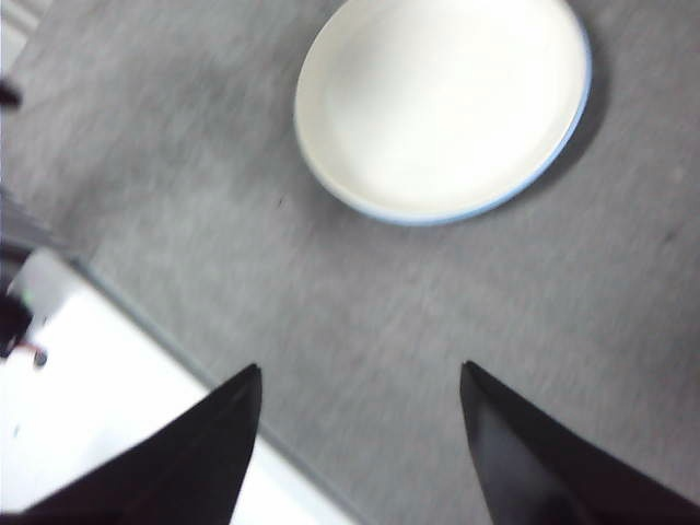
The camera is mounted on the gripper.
<question>Along the gripper's forward direction, how far do the fingertips have left to the white plate at (435, 104)? Measure in centimeters. Tell me briefly.</question>
<answer>28.3 centimeters from the fingertips.</answer>
<question>Is the white plate at (435, 104) within 3.1 centimeters of the gripper's line of approach? (yes/no)</question>
<answer>No</answer>
